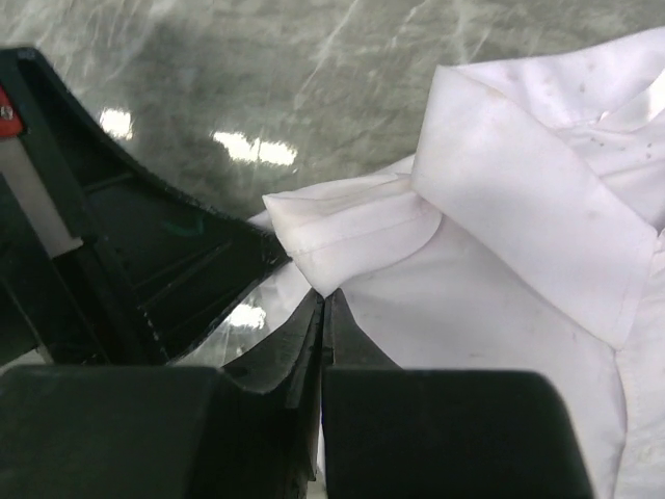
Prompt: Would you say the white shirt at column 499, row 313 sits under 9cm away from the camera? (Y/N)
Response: N.

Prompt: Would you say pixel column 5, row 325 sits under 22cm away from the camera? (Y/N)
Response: Y.

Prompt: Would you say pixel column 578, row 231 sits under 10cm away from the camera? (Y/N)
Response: N.

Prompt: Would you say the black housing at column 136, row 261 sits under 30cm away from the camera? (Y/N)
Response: Y.

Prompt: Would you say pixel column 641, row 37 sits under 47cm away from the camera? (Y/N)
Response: Y.

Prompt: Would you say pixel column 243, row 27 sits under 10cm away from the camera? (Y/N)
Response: N.

